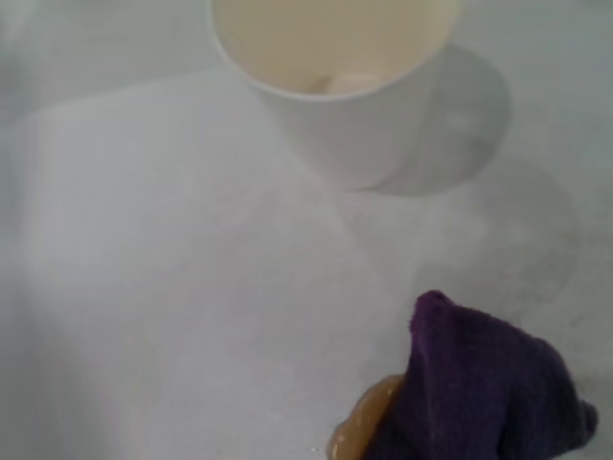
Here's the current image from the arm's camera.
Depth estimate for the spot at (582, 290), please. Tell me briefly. The spot at (582, 290) lies at roughly 8.1 in from the camera.
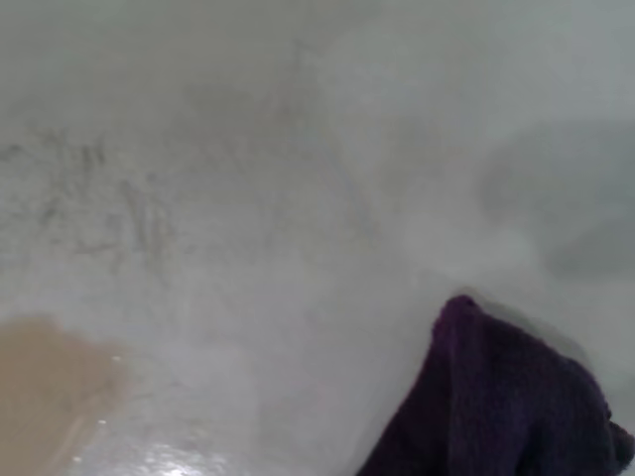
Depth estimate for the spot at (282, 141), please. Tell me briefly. The spot at (282, 141) lies at roughly 8.2 in from the camera.
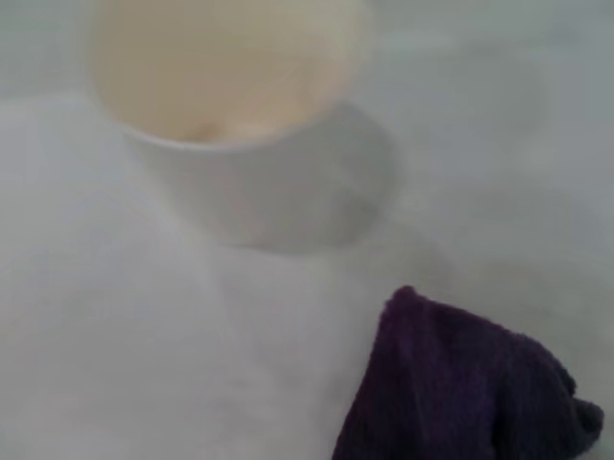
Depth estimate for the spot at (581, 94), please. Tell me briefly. The spot at (581, 94) lies at roughly 10.0 in from the camera.
